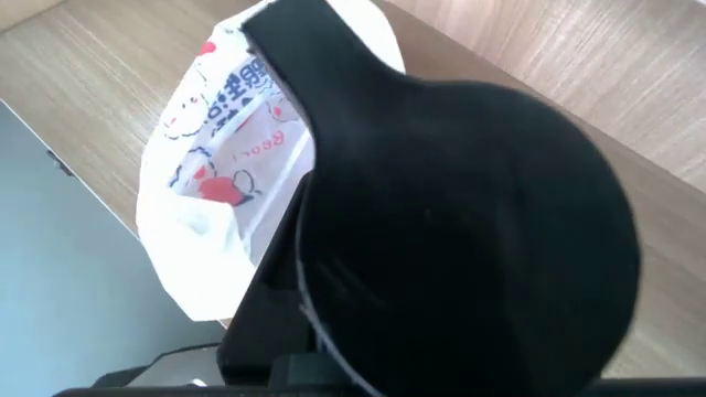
> need distance the bag at x=221, y=165 to the point at x=81, y=20
Approximately 35.1 cm.
> Tell me the distance from the viewpoint to the bag at x=221, y=165.
Approximately 38.8 cm.
> What's the z-distance of the point at x=81, y=20 from the camera?
Approximately 51.1 cm.
> From this vantage point, how far off is the point at x=677, y=28?
Approximately 35.9 cm.
> What depth would a depth sensor at the camera report for the point at x=50, y=128?
Approximately 42.5 cm.
> From where this photo was taken, how far away is the point at x=205, y=143?
Approximately 36.2 cm.
